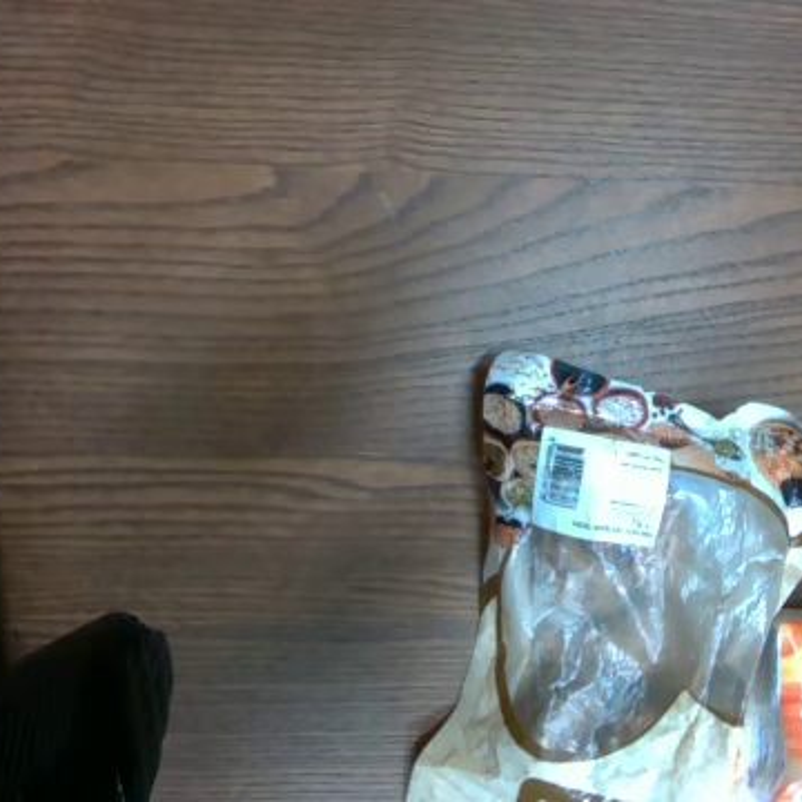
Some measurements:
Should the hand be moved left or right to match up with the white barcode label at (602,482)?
right
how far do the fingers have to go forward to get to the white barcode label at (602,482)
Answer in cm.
about 15.9 cm
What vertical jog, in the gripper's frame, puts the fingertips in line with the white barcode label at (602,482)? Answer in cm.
7.3 cm down
